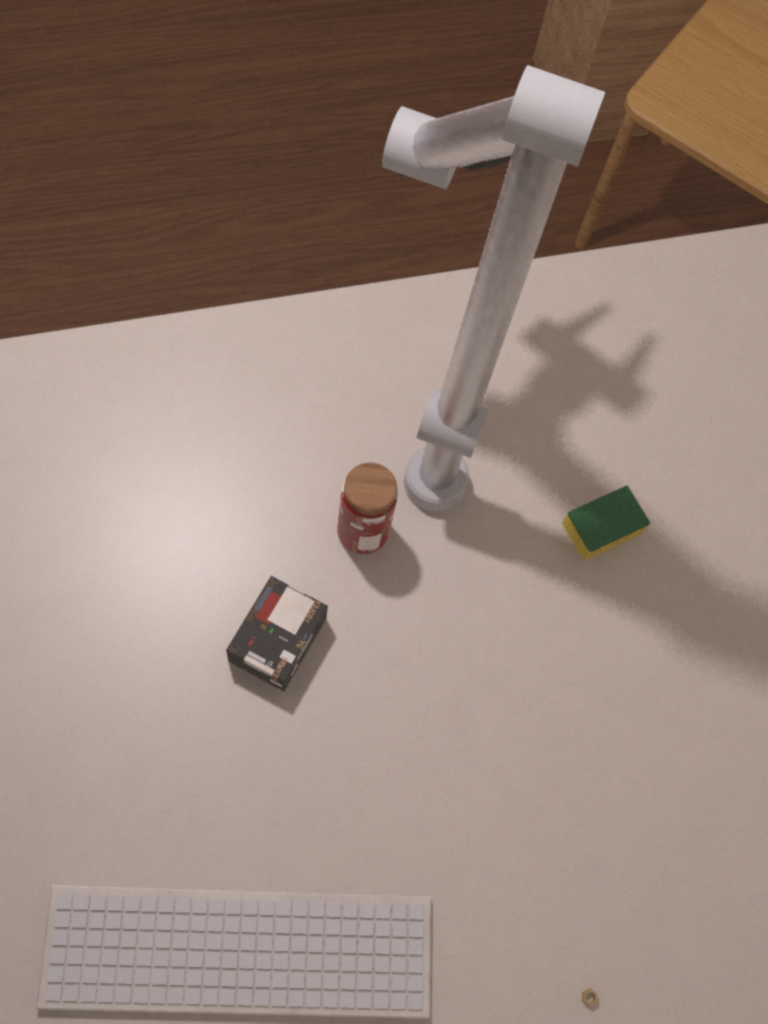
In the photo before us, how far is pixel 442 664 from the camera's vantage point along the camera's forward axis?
145.4 cm

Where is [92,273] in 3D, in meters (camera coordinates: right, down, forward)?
(-0.630, -0.516, 2.491)

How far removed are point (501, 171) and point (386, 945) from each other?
1.896 m

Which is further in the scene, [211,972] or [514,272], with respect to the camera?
[211,972]

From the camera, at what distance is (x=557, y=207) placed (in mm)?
2654

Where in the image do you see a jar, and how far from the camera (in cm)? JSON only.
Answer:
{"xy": [367, 508], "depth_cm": 136.2}

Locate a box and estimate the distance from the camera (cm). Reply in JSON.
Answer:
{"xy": [277, 633], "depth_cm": 139.3}

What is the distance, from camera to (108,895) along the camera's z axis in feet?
4.295

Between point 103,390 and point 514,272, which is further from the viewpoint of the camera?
point 103,390

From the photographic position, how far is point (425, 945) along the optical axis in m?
1.316

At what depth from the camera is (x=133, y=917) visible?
1.300 metres

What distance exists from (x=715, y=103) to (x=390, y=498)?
1301 millimetres

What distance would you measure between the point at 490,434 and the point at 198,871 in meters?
0.680

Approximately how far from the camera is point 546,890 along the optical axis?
1.363 meters

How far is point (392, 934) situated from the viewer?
4.314 feet

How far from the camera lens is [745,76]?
2.241 m

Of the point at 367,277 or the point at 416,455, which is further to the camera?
the point at 367,277

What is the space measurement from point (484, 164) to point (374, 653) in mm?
604

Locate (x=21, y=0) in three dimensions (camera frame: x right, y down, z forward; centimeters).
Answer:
(-86.6, -122.2, 275.3)
